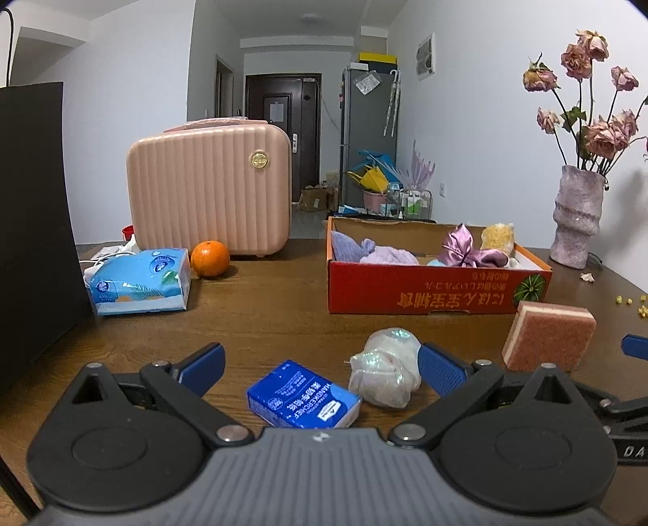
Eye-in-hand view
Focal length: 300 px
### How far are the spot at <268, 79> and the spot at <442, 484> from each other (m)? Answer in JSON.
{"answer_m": 5.14}

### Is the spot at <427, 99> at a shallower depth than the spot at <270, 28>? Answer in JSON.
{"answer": true}

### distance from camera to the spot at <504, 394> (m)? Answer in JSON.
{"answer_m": 0.08}

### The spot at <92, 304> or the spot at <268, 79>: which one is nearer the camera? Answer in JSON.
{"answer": "spot at <92, 304>"}

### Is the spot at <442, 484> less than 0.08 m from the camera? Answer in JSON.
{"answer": true}

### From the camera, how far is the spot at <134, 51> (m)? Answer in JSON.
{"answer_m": 1.90}

